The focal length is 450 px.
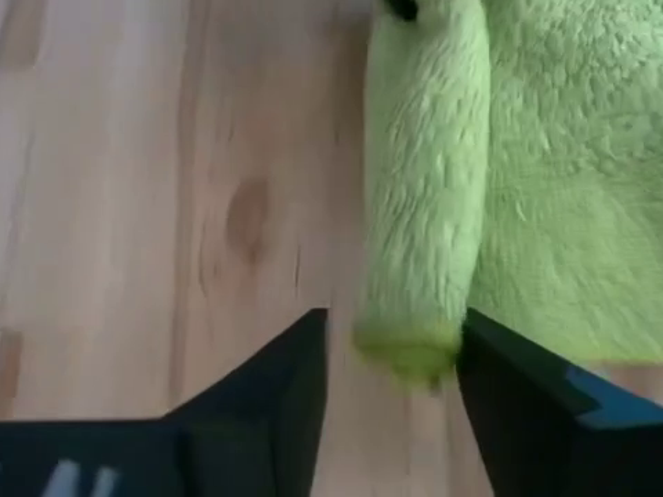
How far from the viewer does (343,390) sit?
13.6cm

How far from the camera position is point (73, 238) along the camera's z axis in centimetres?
18.5

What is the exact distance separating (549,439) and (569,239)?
0.07 metres

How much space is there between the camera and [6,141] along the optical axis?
0.698 feet

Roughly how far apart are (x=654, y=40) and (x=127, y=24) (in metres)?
0.21

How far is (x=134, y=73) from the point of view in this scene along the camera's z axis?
7.75 inches

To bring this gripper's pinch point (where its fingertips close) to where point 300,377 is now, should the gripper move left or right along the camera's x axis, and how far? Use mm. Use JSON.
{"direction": "left", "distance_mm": 20}

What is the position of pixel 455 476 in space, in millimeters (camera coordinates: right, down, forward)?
(34, 62, 120)

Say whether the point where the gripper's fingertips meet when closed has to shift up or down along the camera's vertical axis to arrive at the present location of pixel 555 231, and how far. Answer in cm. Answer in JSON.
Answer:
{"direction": "up", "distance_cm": 2.4}

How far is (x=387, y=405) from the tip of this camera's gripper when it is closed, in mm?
35

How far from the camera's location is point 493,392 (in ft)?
0.26

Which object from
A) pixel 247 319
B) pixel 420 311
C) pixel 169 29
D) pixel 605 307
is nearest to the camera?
pixel 420 311

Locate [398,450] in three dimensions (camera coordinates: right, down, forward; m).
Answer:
(0.019, 0.058, 0.127)

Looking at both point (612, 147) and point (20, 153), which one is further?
point (20, 153)

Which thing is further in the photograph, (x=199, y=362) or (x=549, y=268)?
(x=199, y=362)

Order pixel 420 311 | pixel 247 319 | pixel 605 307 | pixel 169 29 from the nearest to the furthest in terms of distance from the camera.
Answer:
pixel 420 311 → pixel 605 307 → pixel 247 319 → pixel 169 29

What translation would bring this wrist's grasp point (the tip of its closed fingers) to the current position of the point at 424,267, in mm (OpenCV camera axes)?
(4, -15, -18)

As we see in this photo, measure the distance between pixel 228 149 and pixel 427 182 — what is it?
9.9 centimetres

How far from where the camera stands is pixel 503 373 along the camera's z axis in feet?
0.25

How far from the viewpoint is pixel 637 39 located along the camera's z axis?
0.12m

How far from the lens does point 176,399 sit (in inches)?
6.02

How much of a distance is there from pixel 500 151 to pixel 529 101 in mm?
17

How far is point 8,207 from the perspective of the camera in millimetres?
201

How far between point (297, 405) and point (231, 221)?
0.10 metres

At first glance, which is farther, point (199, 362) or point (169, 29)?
point (169, 29)

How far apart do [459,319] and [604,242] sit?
48 millimetres

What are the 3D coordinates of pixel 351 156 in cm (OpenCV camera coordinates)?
(0.7, -3.1, 15.4)
